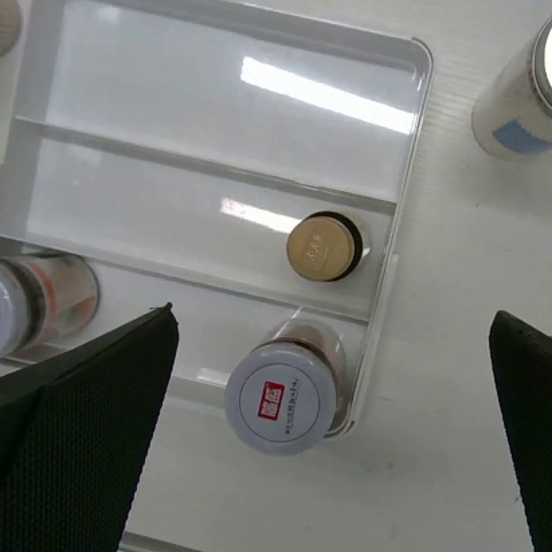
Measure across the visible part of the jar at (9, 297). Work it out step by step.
Physical size: about 5.6 cm
Endpoints: (7, 257), (13, 352)
Size in the image = sqrt((13 - 7)^2 + (352 - 257)^2) = 95 px
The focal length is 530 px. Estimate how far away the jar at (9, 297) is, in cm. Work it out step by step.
Distance from the camera = focal length * physical size / size in the image = 530 * 5.6 / 95 = 31.2 cm
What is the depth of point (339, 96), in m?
0.372
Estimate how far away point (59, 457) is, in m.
0.092
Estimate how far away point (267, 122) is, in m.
0.375
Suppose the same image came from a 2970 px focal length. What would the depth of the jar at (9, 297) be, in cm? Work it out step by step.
Distance from the camera = focal length * physical size / size in the image = 2970 * 5.6 / 95 = 175.1 cm
